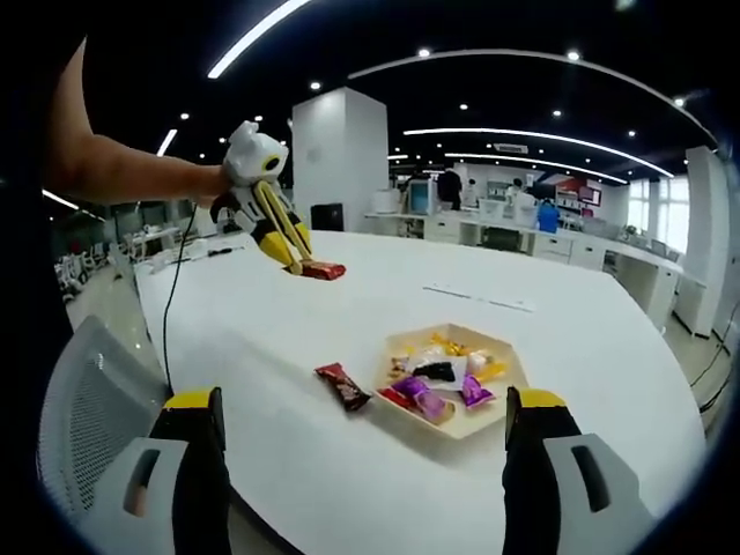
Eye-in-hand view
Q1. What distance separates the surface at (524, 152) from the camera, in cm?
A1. 439.8cm

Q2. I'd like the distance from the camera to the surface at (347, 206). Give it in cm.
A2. 288.9cm

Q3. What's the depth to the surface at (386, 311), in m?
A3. 0.510m

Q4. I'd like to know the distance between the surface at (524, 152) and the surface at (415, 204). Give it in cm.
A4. 443.1cm

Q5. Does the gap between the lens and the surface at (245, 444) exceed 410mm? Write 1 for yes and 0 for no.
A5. 0

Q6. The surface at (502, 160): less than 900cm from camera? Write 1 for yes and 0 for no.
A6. 1

